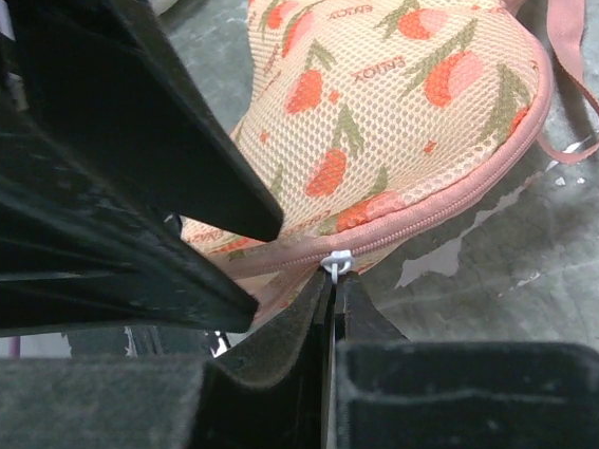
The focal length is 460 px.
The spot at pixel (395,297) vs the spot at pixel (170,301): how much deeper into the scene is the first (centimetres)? 10.7
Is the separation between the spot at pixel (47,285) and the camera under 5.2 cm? No.
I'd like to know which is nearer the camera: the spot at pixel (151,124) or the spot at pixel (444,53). spot at pixel (151,124)
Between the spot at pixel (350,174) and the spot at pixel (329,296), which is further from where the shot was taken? spot at pixel (350,174)
